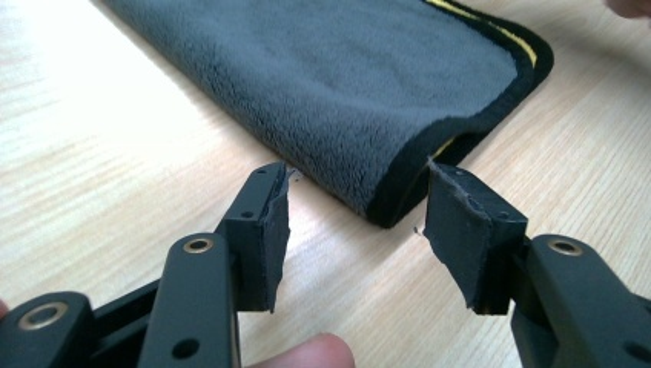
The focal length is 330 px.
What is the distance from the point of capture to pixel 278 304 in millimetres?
114

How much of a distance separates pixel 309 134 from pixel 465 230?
8.1 centimetres

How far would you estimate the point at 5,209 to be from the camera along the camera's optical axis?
120mm

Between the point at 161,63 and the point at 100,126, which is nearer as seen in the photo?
the point at 100,126

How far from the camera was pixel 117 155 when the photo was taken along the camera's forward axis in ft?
0.458

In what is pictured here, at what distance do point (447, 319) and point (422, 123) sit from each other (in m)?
0.072

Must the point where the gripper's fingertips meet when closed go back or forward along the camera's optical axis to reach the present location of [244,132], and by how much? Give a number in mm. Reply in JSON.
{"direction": "forward", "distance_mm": 43}

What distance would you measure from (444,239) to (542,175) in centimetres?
10.9

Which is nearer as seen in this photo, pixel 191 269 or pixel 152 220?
pixel 191 269

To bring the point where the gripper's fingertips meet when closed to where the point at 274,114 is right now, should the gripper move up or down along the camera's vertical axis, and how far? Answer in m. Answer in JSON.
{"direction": "up", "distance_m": 0.039}

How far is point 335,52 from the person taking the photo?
18.7 centimetres

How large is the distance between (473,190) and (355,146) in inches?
2.38

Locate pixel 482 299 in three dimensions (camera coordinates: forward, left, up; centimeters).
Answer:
(7.4, -3.5, -2.6)

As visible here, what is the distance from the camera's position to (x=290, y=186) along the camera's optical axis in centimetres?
14.3

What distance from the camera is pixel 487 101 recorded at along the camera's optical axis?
183 millimetres

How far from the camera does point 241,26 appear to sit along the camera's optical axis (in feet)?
0.605

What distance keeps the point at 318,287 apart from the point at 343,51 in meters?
0.134

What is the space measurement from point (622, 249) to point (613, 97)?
0.394 feet

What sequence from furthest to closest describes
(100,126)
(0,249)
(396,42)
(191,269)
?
(396,42) > (100,126) > (0,249) > (191,269)

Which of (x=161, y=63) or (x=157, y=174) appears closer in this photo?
(x=157, y=174)

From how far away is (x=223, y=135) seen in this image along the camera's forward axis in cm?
15.4

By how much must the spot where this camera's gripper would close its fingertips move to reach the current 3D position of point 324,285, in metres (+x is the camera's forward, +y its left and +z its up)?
(0.007, 0.010, -0.029)

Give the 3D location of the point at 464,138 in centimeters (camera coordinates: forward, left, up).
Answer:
(16.5, -6.9, 2.3)

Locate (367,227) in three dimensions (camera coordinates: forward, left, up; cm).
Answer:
(13.6, -1.7, -1.8)

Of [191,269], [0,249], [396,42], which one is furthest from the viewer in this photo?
[396,42]

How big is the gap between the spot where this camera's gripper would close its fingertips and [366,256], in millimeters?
26

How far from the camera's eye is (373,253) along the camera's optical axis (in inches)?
5.11
